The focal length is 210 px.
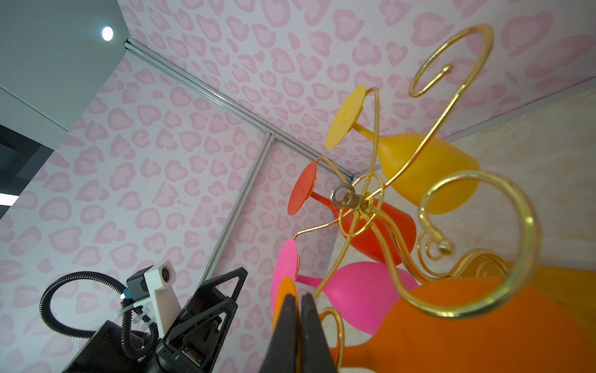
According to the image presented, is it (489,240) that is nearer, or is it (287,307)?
(287,307)

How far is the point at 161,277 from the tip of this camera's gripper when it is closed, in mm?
265

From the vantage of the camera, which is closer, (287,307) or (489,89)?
(287,307)

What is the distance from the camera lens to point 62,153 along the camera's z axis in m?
0.626

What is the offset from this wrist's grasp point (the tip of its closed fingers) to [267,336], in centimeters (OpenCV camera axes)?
(-10.1, 44.5, 65.0)

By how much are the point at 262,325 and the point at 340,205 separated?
73.8 cm

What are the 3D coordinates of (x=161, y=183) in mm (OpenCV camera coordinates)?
(-455, -14, 705)

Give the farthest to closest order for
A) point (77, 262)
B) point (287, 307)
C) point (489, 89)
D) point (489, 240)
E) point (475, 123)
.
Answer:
point (77, 262), point (475, 123), point (489, 89), point (489, 240), point (287, 307)

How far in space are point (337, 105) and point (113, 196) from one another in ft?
2.442

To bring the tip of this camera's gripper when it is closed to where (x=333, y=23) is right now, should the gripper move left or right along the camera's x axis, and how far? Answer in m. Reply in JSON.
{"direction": "right", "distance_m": 0.079}

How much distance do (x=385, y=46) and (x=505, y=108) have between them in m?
0.285

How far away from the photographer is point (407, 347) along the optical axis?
117 millimetres

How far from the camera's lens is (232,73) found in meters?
0.680

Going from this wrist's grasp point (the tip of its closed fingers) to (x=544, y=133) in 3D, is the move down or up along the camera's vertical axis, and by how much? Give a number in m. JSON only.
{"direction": "up", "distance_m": 0.138}

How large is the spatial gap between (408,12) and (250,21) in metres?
0.348

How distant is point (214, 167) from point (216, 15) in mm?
428

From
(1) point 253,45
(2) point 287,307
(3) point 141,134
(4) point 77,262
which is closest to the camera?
(2) point 287,307

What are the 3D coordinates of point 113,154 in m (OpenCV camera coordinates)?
(-0.589, -0.099, 0.670)

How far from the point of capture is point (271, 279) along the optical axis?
2.552 feet

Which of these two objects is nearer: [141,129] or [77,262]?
[77,262]

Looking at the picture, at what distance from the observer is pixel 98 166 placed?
65.2cm

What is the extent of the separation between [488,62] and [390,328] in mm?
492

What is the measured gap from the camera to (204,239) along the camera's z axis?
2.376ft

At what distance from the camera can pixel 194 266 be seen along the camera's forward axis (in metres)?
0.702

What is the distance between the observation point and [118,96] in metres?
0.697

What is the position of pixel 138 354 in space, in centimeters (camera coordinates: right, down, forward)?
(-21.1, 20.9, 27.9)

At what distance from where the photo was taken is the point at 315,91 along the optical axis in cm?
61.0
